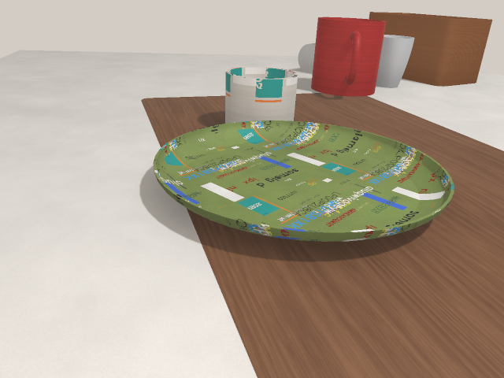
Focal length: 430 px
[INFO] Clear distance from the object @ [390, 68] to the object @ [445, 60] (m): 0.049
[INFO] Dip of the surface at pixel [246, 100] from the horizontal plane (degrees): 90
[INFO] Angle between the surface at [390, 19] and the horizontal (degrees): 90
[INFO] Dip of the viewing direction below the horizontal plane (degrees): 25
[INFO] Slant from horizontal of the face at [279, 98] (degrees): 90
